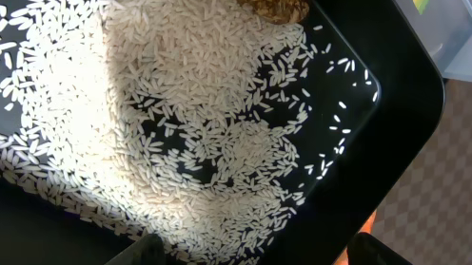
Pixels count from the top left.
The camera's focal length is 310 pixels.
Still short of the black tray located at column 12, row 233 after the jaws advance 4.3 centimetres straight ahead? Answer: No
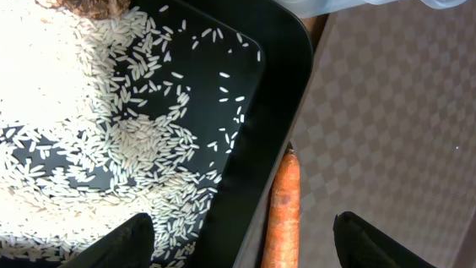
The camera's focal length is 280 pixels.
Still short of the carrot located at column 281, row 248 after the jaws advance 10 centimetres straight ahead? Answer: No
